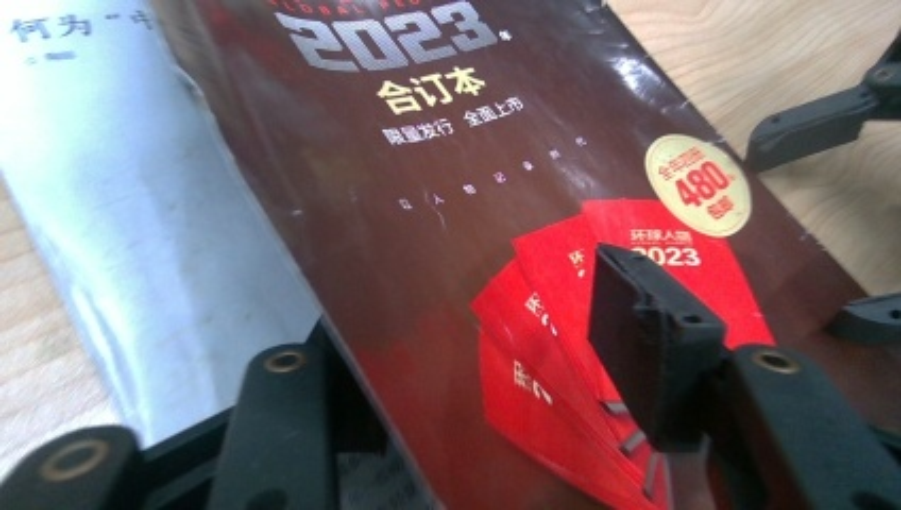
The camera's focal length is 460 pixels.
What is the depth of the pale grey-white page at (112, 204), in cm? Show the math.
True size ≈ 4.7 cm
Endpoints: (35, 243), (223, 149)
Size in pixels = √((223 − 35)² + (243 − 149)²) = 210 px
Depth = focal length × true size ÷ size in pixels = 460 × 4.7 ÷ 210 = 10.3 cm
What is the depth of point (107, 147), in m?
0.119
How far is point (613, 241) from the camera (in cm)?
14.3
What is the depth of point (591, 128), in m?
0.167
